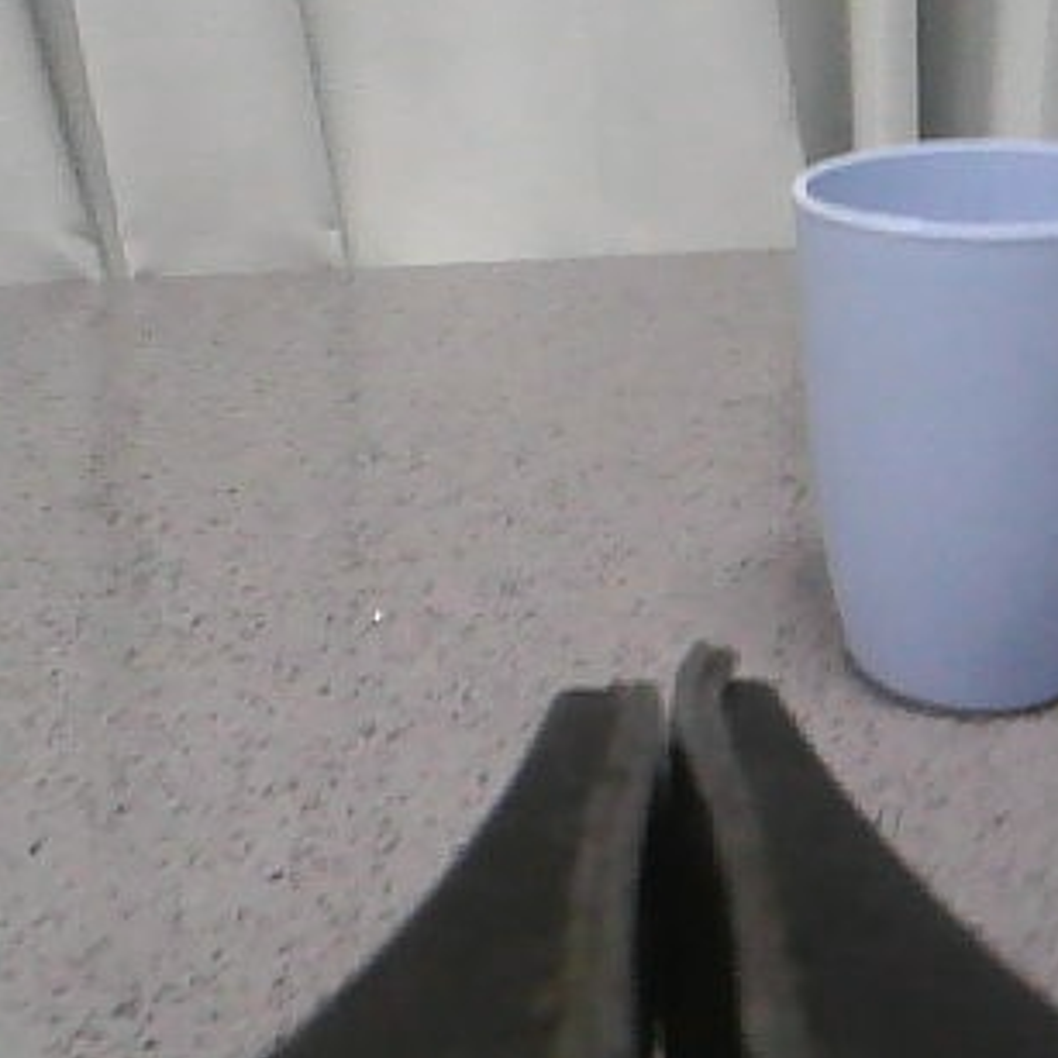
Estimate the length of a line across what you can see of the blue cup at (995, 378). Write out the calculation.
Actual size ≈ 12.2 cm
Edge pixels: (995, 143), (995, 708)
Size in pixels = 708 - 143 = 565 px
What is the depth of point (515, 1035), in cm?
7.3
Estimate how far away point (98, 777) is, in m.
0.339
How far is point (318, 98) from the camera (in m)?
0.675
